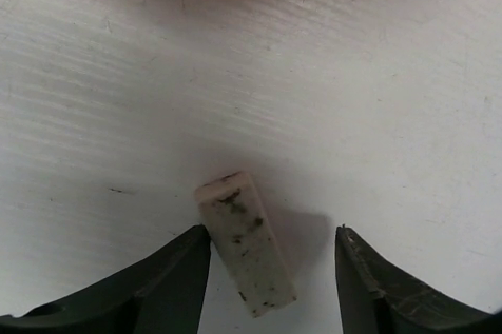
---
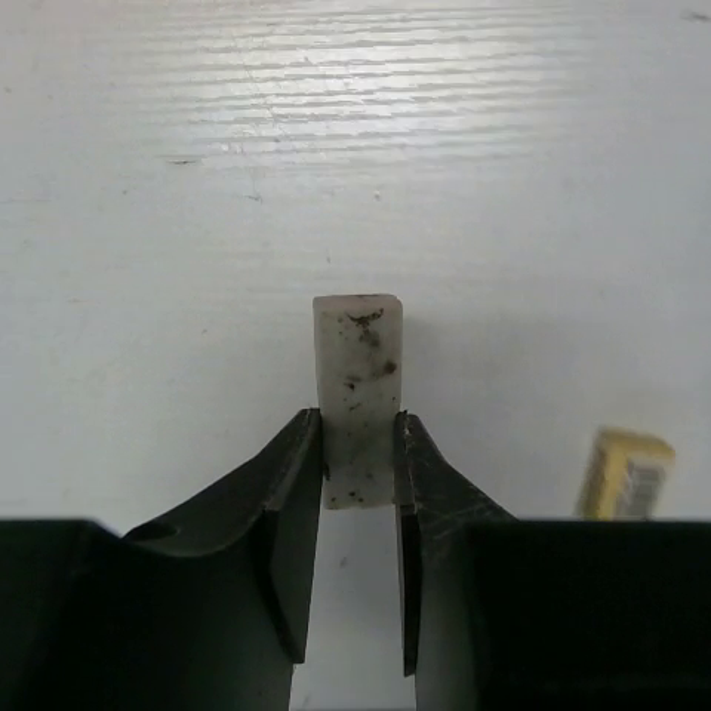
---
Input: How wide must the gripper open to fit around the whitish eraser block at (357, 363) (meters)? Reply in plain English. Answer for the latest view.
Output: The width across the whitish eraser block at (357, 363) works out to 0.019 m.
